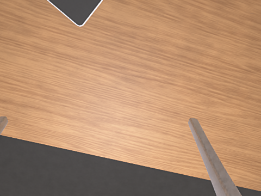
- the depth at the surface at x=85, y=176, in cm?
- Approximately 188.4 centimetres
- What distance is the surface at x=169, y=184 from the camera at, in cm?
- Approximately 197.5 centimetres
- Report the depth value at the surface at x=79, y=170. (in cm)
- Approximately 183.3 centimetres
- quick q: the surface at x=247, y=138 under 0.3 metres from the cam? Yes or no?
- No
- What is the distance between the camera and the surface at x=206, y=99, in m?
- Approximately 0.477 metres
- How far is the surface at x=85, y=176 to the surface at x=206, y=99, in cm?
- Approximately 169.3 centimetres
